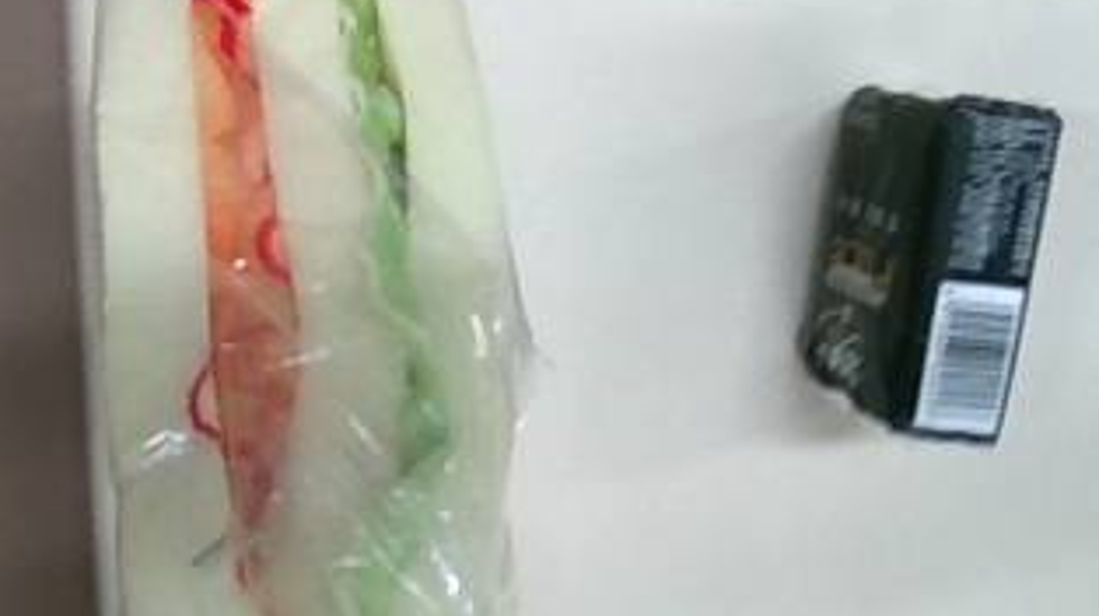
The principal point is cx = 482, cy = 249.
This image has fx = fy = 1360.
Roughly where is the small black packet relative to the camera, in cm? Use x right, y up, z forward for the axes and give x, y, z.
=> (9.5, 1.2, 28.3)
